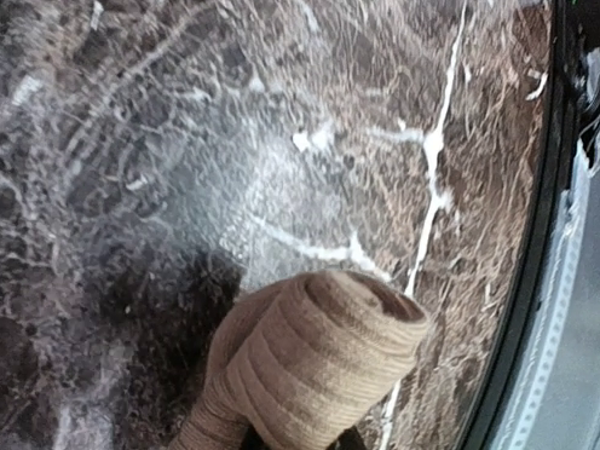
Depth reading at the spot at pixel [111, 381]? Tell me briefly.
4.1 inches.
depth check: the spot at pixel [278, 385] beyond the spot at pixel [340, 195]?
Nope.
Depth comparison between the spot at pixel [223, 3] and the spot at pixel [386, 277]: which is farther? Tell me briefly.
The spot at pixel [386, 277] is further.
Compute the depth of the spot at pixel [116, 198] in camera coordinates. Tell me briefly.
The spot at pixel [116, 198] sits about 4.1 inches away.
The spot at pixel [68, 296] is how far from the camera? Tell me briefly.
The spot at pixel [68, 296] sits about 3.8 inches away.
